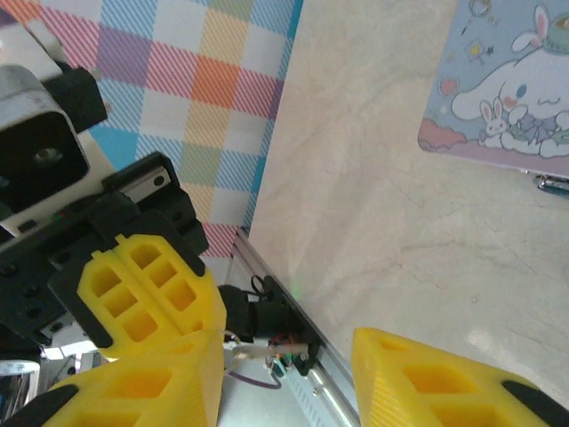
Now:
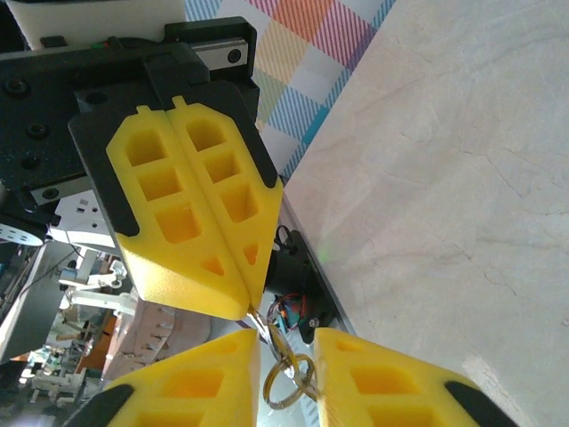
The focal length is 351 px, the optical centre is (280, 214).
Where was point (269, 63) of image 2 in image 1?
[202, 137]
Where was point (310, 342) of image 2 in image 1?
[307, 375]
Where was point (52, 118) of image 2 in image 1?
moved
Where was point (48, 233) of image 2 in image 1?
[42, 354]
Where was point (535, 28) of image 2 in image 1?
[391, 71]
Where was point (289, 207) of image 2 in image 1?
[257, 256]
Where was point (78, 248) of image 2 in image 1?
[73, 354]
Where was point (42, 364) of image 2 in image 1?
out of view
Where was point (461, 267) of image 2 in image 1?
[398, 274]
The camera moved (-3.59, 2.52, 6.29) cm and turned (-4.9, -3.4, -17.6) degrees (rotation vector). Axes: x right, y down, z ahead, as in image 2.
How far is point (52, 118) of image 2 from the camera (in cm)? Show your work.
In image 1: it moved, so can't triangulate
Depth ≈ 10.8 cm
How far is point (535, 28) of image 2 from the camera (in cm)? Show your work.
In image 1: (391, 71)
Lens distortion: small
With the camera's turn undone = (391, 71) rotated by (4.9, 3.4, 17.6) degrees = (464, 78)
Shift in x = 464 - 535 = -71 px
Pixels from centre = 464 - 280 = 184 px
Depth = (focal length · move right - pixels from centre · move ahead) / shift = (351 · (-3.59) - 184 · 6.29) / (-71) = (-1260.09 - 1157.36) / (-71) = -2417.45 / (-71) = 34.0 cm
